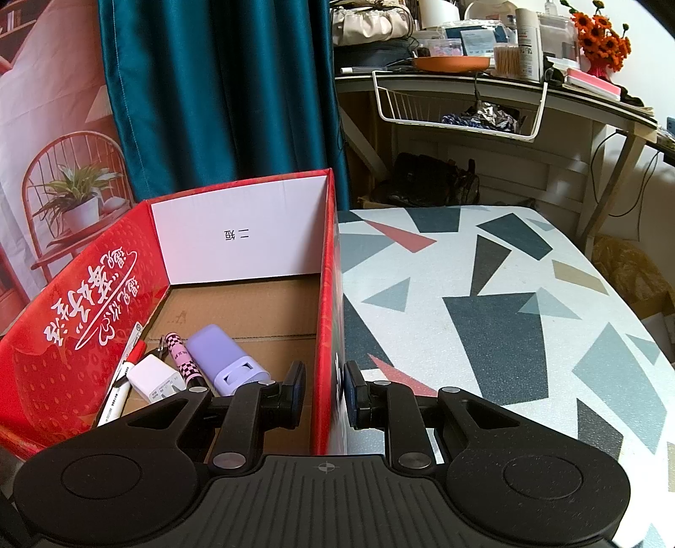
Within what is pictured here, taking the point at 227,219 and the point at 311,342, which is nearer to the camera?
the point at 311,342

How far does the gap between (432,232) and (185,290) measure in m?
0.354

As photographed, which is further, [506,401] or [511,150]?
[511,150]

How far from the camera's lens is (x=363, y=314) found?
1.040 feet

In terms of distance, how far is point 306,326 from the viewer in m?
0.301

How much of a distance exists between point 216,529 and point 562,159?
46.54 inches

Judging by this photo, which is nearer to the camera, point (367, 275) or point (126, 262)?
point (126, 262)

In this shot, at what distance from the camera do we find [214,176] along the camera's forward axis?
21.08 inches

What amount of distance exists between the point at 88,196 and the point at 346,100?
2.868ft

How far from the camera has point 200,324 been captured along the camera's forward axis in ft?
1.048

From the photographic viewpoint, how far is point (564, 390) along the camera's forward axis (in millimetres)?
202

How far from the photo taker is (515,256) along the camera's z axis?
37.0 centimetres

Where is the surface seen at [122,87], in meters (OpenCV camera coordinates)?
(-0.361, -0.377, 0.390)

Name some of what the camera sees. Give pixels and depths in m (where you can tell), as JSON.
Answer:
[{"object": "cluttered shelf", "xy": [485, 80], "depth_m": 0.408}, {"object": "red box", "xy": [325, 295]}, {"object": "checkered pink tube", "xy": [184, 361], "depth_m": 0.260}, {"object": "teal curtain", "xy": [220, 93], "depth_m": 0.451}, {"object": "purple case", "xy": [224, 358], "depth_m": 0.252}, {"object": "marker", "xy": [122, 382], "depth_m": 0.239}]

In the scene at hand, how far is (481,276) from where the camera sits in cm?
34.5

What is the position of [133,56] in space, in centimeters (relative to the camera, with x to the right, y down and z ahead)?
(-33.2, -42.1, 35.6)

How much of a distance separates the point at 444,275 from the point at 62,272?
15.50 inches

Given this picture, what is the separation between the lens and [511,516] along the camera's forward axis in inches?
1.46
